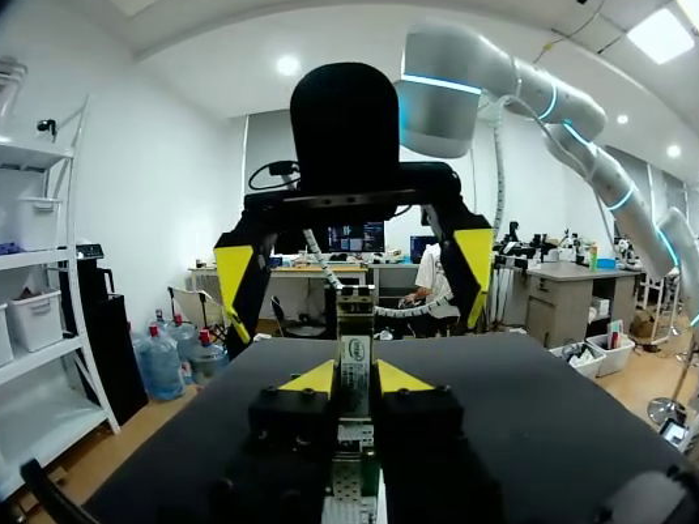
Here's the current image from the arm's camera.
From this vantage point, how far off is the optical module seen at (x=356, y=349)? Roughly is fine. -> ~0.1 m
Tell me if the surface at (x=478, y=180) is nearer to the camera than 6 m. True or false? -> true
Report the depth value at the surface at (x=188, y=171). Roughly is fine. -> ~2.3 m
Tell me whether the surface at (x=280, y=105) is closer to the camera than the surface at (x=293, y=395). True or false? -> false
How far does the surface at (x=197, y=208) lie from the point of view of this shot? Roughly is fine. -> ~2.5 m
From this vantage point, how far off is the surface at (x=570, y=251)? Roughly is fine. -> ~2.3 m
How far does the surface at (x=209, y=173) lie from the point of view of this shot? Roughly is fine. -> ~2.7 m
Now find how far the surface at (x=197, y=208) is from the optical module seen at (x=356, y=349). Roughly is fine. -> ~2.9 m
